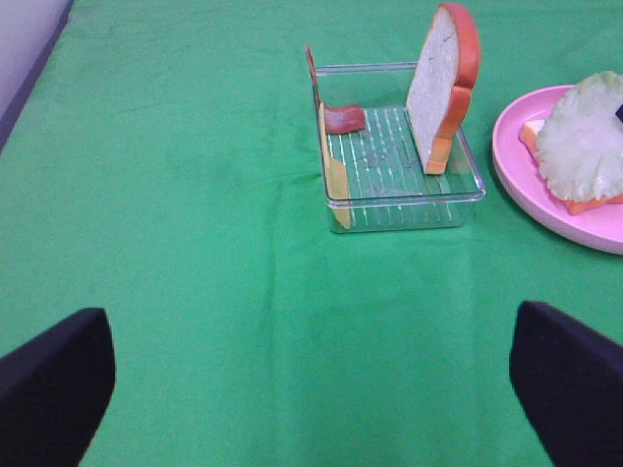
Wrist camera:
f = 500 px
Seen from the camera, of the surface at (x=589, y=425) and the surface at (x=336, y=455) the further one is the surface at (x=336, y=455).
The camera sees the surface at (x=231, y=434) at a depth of 0.344 metres.
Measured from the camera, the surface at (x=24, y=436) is 0.088 metres away.
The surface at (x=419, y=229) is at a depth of 0.448 metres.
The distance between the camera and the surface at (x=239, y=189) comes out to 0.478 metres.
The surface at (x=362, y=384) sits 0.365 metres from the camera.
